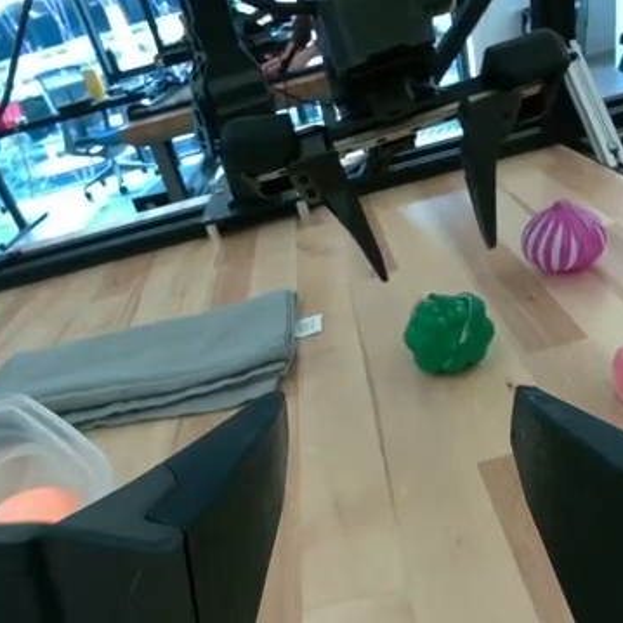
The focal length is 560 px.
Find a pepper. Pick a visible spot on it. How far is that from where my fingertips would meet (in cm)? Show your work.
Where the fingertips would meet: at (396, 415), depth ≈ 11.0 cm
Pepper: at (452, 332), depth ≈ 31.9 cm
Forward = object depth - fingertip depth = 31.9 - 11.0 = 20.9 cm
Right of the fingertips ≈ 5.1 cm
Down from the fingertips ≈ -1.0 cm
Distance = sqrt(forward^2 + right^2 + down^2) = sqrt(20.9^2 + 5.1^2 + (-1.0)^2) = 21.5 cm
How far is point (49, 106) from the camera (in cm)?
338.4
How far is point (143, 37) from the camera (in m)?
3.313
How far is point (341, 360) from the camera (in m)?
0.378
